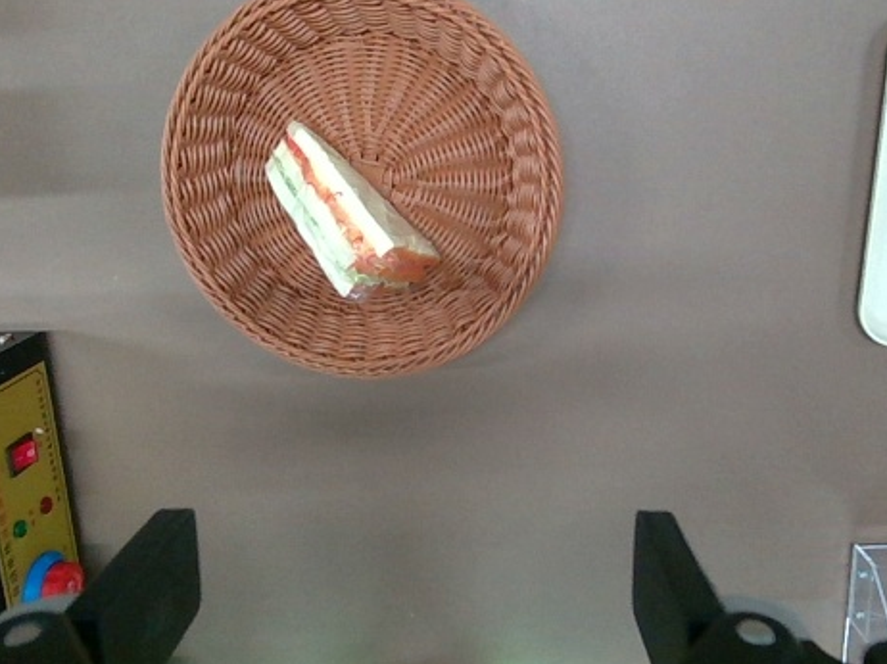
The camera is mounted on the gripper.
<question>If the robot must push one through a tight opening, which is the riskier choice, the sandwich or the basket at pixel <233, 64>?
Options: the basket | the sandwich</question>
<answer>the basket</answer>
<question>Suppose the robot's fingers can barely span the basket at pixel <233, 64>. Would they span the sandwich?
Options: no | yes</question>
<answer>yes</answer>
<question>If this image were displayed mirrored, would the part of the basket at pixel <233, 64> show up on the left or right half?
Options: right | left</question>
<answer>right</answer>
